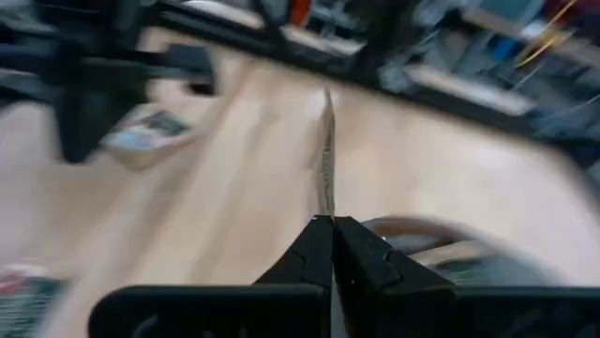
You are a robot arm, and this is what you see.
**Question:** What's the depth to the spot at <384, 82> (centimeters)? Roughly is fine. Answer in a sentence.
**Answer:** From the viewpoint of this photo, the spot at <384, 82> is 49 cm away.

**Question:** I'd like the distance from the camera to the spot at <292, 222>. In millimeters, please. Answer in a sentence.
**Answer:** The camera is separated from the spot at <292, 222> by 270 mm.

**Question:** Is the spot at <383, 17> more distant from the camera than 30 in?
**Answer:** no

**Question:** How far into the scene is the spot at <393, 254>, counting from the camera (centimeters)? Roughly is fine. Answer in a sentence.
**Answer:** In this image, the depth of the spot at <393, 254> is roughly 7 cm.

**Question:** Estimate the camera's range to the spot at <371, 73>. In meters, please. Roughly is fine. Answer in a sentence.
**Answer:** The distance between the lens and the spot at <371, 73> is 0.48 m.

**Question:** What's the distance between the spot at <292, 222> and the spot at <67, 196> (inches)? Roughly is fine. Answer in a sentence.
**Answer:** From the spot at <292, 222> to the spot at <67, 196> it is 7 in.

